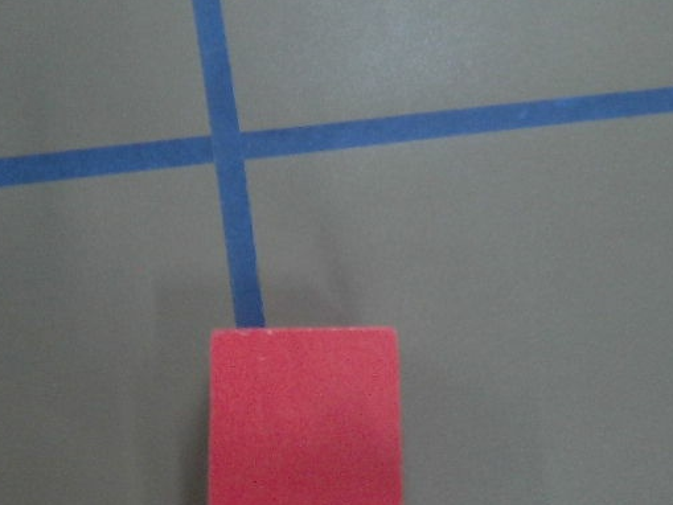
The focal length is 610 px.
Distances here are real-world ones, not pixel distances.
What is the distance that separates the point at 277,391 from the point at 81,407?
7.9cm

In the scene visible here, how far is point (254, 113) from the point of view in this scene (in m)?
0.23

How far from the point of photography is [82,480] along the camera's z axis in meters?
0.20

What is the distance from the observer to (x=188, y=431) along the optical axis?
8.03 inches

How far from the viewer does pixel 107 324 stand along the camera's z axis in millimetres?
208

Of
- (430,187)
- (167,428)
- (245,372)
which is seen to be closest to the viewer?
(245,372)

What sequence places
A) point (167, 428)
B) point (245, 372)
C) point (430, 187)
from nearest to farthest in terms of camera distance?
point (245, 372) → point (167, 428) → point (430, 187)

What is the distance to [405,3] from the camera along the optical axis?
0.24 m

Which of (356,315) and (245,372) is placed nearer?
(245,372)

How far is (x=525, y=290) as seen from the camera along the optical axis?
0.22 m

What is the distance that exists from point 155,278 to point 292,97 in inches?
3.24

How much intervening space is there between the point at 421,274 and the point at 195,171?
0.291 feet

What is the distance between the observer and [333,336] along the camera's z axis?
6.69 inches

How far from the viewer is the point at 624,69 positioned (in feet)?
0.80

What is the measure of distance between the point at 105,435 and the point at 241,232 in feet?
0.27

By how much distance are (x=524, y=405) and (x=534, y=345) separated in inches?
0.85

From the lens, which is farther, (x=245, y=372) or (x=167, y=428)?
(x=167, y=428)

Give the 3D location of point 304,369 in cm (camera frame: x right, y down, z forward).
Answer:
(-0.9, 3.2, 16.8)

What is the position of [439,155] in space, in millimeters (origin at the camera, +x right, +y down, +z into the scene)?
(38, -36, 230)

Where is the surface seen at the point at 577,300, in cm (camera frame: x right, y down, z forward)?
(8.9, 1.8, 22.5)

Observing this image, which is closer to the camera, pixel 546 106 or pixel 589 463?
pixel 589 463

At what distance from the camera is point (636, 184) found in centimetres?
23.5

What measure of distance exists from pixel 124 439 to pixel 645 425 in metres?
0.18
